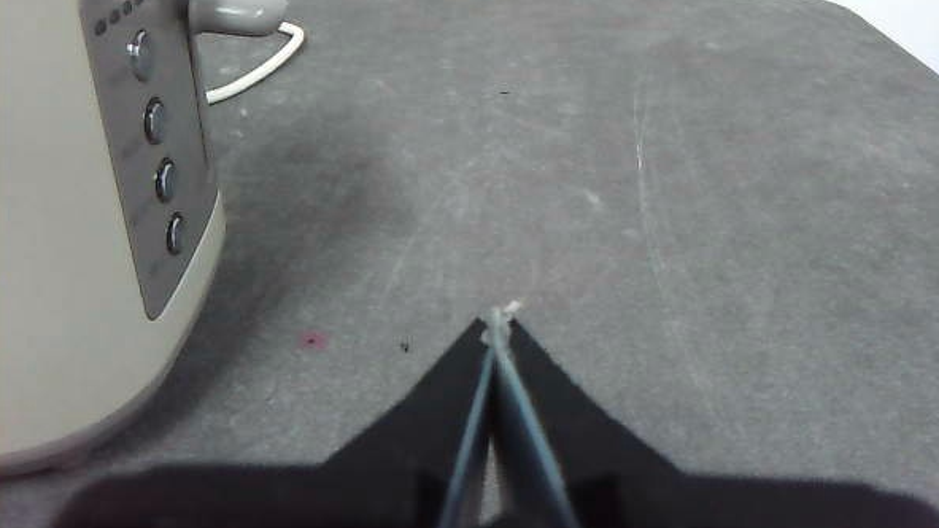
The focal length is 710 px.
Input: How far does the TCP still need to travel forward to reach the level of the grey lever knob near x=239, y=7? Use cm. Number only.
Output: 13.3
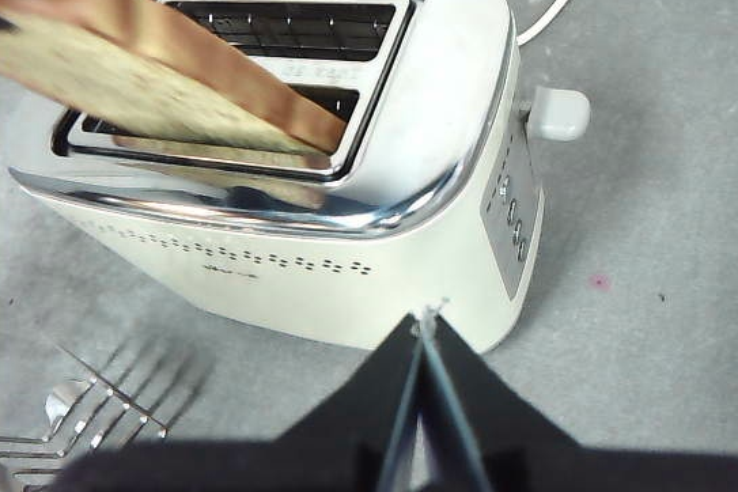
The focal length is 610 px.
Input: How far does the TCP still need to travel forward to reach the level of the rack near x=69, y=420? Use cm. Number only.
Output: 23.7
